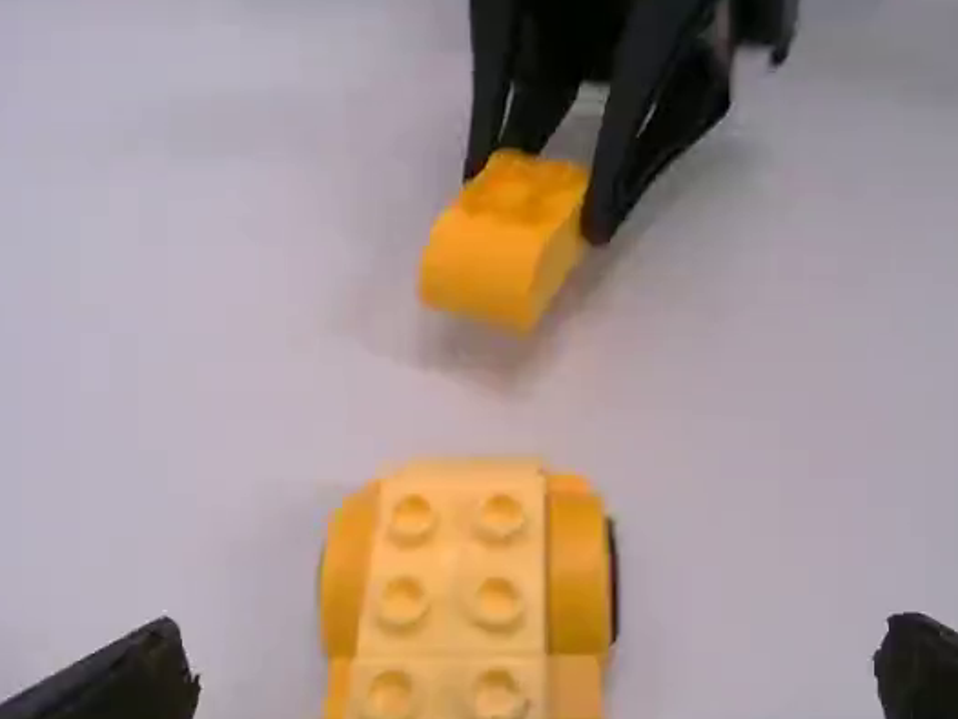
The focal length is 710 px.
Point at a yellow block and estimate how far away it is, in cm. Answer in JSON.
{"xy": [507, 244], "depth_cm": 17.7}
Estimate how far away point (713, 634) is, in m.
0.159
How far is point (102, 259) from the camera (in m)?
0.246
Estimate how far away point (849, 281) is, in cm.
22.9
